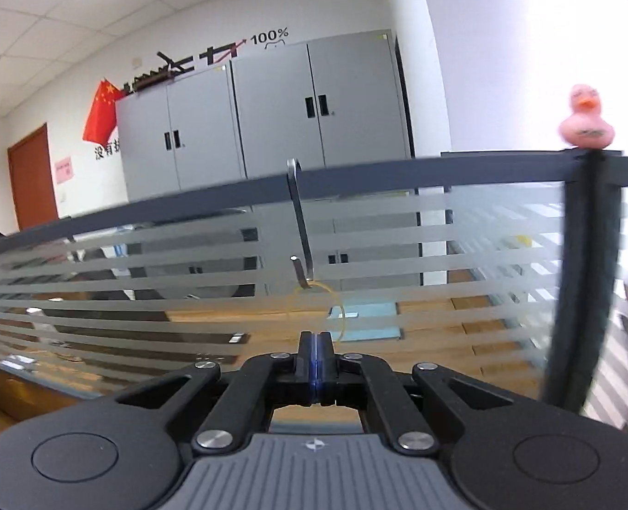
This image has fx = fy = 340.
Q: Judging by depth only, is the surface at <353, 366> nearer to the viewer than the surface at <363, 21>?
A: Yes
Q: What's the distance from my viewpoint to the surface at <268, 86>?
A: It's about 1.99 m away.
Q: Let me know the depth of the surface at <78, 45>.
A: About 2.19 m from the camera.
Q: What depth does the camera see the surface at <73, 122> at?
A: The surface at <73, 122> sits about 2.63 m away.
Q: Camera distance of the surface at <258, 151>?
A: About 2.09 m.
